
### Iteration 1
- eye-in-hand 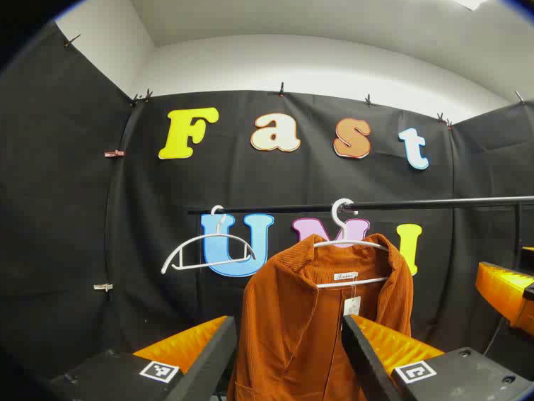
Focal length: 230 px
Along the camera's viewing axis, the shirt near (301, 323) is 38.5 cm out.
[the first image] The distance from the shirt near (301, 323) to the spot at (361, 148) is 96.9 cm.

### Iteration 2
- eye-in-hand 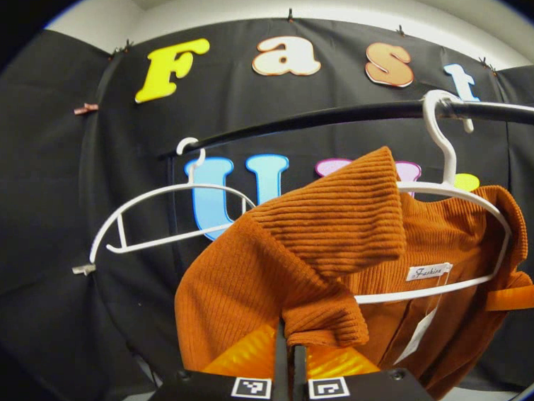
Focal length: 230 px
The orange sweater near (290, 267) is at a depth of 10.9 cm.
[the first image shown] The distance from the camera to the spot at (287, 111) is 109.6 cm.

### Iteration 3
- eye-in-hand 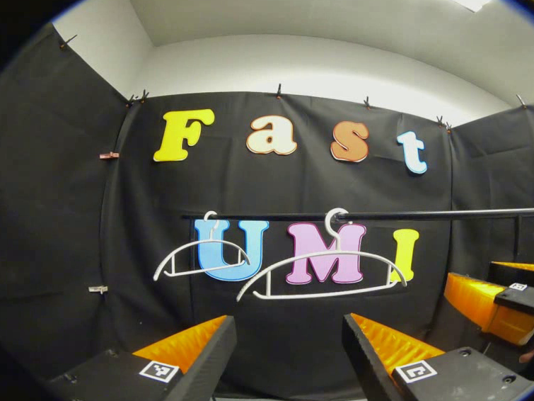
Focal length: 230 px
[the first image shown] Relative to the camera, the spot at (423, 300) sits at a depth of 90.1 cm.
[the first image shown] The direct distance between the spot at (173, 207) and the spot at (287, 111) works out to 78.6 cm.
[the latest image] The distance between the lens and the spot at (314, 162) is 103.3 cm.
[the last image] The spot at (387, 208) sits 98.8 cm from the camera.
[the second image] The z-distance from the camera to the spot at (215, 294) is 13.1 cm.
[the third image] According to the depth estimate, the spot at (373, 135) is 104.1 cm from the camera.
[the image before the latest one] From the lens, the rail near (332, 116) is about 20.0 cm away.
